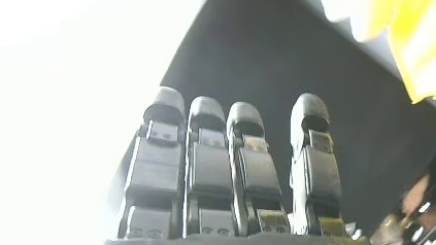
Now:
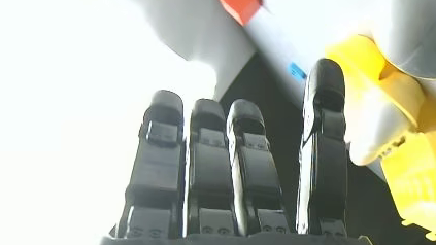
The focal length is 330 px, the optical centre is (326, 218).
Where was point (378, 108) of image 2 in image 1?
out of view
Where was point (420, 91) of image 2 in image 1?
out of view
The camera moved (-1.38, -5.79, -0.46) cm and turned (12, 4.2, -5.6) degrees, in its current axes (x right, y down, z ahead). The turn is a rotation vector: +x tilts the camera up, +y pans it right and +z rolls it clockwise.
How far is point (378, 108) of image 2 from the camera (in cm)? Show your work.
Match in image 1: out of view, so can't triangulate
Estimated depth ~ 25.0 cm
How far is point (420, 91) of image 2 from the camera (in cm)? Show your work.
Match in image 1: out of view, so can't triangulate
Estimated depth ~ 25.5 cm
